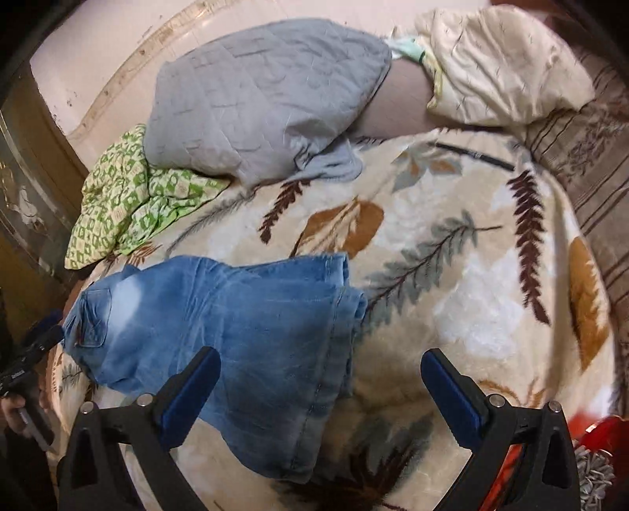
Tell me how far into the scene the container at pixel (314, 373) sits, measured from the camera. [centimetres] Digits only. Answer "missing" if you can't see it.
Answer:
missing
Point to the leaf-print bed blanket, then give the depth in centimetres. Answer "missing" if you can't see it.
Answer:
(471, 275), 17.1 cm
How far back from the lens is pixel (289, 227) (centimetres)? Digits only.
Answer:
32.2
